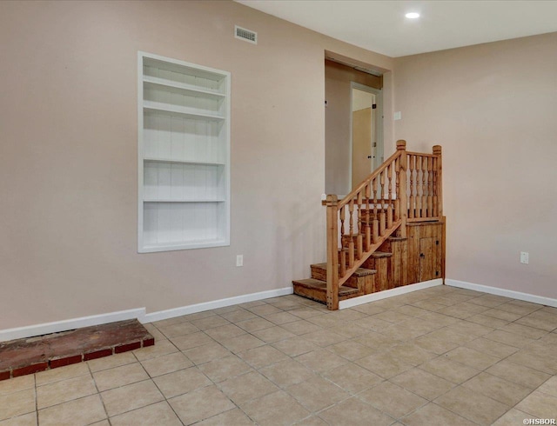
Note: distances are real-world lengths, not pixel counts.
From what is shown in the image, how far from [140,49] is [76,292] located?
217 centimetres

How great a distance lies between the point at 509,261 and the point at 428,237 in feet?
2.96

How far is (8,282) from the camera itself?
2.68 metres

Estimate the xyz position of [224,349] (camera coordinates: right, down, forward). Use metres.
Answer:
(-0.40, 1.02, 2.67)

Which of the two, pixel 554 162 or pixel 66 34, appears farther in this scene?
pixel 554 162

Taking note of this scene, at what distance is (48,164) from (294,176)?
2.48 metres

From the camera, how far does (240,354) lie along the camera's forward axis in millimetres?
2590

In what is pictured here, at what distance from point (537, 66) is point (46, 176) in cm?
494

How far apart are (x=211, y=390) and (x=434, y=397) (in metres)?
1.27

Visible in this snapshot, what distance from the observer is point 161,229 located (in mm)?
3488

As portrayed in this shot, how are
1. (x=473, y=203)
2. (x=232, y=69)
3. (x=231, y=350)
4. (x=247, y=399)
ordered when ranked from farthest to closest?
(x=473, y=203) → (x=232, y=69) → (x=231, y=350) → (x=247, y=399)

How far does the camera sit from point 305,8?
12.3 feet

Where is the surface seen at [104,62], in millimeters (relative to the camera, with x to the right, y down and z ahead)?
(-1469, -1278, 3029)

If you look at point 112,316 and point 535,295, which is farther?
point 535,295

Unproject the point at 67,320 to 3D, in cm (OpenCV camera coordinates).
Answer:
(-170, 87, 289)

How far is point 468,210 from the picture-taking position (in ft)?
14.8

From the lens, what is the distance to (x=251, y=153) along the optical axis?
3.88 m

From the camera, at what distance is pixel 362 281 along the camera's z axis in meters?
3.90

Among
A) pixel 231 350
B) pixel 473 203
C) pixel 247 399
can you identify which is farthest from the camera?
pixel 473 203

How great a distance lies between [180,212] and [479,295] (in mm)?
3545

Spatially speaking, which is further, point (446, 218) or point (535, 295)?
point (446, 218)

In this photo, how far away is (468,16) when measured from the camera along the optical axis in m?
3.65

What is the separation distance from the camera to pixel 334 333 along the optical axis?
300 centimetres
